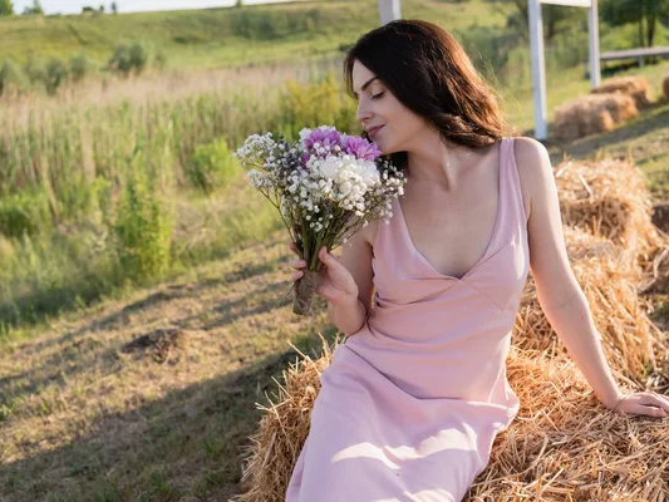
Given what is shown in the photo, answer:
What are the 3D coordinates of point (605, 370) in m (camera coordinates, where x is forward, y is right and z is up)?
(2.26, 0.82, -0.36)

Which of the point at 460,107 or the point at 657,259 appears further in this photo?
the point at 657,259

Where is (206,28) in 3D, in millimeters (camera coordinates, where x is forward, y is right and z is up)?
(50486, -8521, 14837)

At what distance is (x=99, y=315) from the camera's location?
223 inches

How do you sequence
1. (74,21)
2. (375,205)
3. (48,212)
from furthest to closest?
(74,21)
(48,212)
(375,205)

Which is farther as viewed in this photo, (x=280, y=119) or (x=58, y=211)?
(x=280, y=119)

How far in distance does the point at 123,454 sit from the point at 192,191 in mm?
5306

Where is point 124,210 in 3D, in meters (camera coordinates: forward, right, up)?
(6.09, -1.68, 0.33)

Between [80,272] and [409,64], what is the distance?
202 inches

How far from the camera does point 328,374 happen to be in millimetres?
2286

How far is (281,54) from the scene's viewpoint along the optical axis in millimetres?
38915

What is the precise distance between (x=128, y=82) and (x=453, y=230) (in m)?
9.83

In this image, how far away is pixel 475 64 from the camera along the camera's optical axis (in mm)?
2621

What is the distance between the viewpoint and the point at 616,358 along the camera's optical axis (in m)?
3.28

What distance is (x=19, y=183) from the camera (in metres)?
8.48

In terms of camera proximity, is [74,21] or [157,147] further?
[74,21]

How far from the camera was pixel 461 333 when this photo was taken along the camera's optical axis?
85.9 inches

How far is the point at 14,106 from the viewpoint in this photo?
8.95 meters

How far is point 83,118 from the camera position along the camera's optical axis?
876 centimetres

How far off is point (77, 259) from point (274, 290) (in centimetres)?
245

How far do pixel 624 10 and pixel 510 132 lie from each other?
836 inches

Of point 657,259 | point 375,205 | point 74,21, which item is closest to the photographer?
point 375,205

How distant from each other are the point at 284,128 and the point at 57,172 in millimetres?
3122
